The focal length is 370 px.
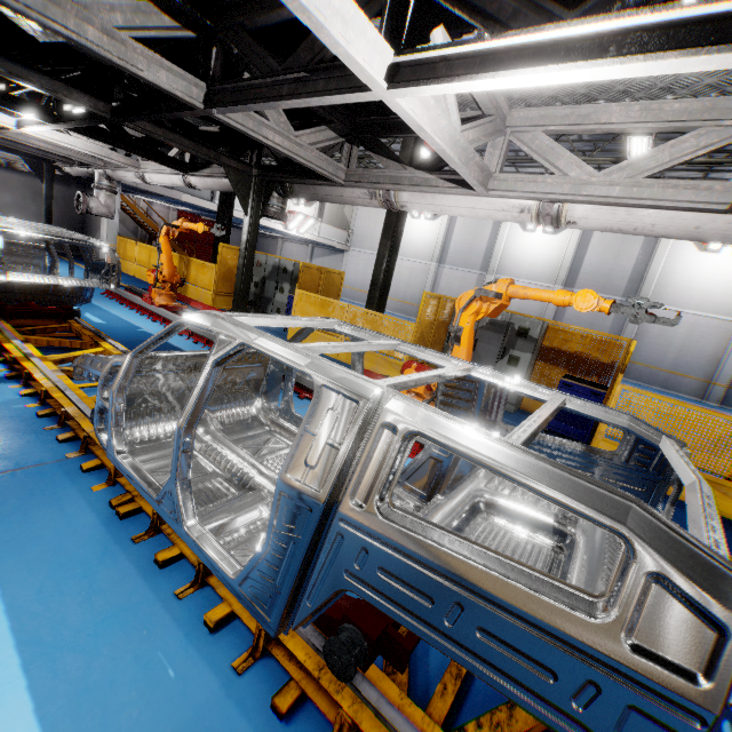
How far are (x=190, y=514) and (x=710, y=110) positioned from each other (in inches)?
190

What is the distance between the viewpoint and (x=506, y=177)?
3736 mm

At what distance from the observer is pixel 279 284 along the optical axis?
1273 centimetres

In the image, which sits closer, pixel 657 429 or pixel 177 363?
pixel 657 429

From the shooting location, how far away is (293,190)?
574 cm

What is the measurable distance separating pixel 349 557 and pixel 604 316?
74.8ft

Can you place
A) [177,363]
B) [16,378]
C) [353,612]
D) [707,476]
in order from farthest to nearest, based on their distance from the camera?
[707,476]
[16,378]
[177,363]
[353,612]

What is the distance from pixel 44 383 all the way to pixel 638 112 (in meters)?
6.76

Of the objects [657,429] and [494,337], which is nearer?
[657,429]

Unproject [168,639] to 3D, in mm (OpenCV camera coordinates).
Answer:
(-1171, 1626, 2172)

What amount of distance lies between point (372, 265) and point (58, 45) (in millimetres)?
25152

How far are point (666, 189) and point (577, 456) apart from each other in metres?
2.40

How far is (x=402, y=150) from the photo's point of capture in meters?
9.29

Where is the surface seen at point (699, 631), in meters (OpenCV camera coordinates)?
(0.83, 0.66, 0.91)

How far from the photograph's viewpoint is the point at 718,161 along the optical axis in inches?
454

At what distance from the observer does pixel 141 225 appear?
90.1ft

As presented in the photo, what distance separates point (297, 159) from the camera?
421 cm

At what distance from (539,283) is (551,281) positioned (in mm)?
671

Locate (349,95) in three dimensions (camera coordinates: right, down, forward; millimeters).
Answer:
(-108, -1768, 2393)

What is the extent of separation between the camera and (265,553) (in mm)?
1784

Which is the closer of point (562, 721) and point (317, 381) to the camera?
point (562, 721)

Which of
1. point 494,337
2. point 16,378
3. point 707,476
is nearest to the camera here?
point 16,378

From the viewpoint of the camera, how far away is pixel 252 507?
2.84 meters
